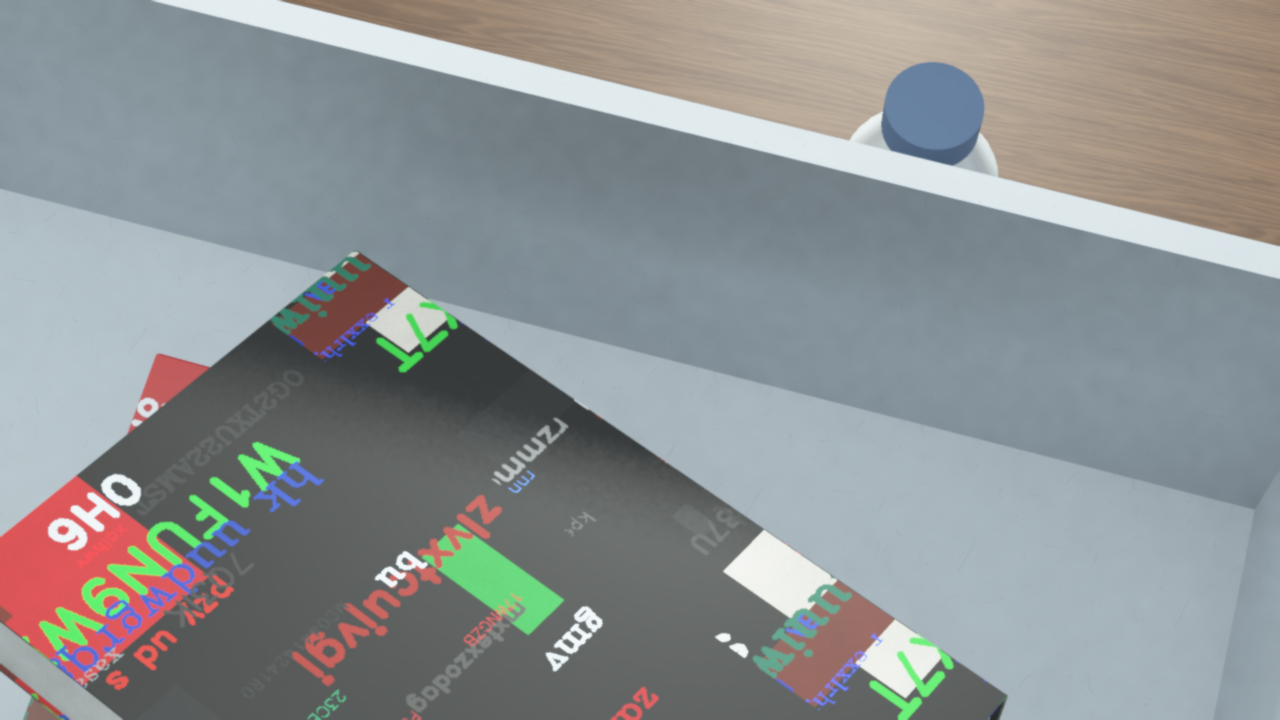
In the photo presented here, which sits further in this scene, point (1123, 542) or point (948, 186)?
point (1123, 542)

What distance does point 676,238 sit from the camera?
2.772ft

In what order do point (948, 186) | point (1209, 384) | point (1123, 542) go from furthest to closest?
point (1123, 542)
point (1209, 384)
point (948, 186)

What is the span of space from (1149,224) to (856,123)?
119.6cm

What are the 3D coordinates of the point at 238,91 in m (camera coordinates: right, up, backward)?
(-0.124, 0.083, -0.835)

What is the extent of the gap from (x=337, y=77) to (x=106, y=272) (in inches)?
6.92

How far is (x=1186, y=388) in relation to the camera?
0.84 meters

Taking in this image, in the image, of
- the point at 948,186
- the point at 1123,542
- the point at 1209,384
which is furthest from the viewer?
the point at 1123,542

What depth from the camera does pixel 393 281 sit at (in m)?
0.82

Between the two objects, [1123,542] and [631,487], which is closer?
[631,487]

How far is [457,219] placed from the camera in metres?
0.88

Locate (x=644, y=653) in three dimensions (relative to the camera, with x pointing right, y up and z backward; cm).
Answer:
(0.1, -8.0, -73.8)

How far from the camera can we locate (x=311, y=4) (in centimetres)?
199.4

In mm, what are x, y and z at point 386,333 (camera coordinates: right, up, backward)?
(-75, 8, -803)

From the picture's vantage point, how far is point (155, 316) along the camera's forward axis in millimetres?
939

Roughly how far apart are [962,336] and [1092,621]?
0.377 feet

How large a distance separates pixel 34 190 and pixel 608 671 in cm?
33.2

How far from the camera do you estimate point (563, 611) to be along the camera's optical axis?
0.74 meters

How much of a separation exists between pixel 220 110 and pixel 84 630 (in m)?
0.20

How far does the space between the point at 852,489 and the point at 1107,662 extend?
102mm

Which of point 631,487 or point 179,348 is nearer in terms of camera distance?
point 631,487

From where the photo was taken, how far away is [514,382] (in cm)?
79.5

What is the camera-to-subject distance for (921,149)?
0.81m
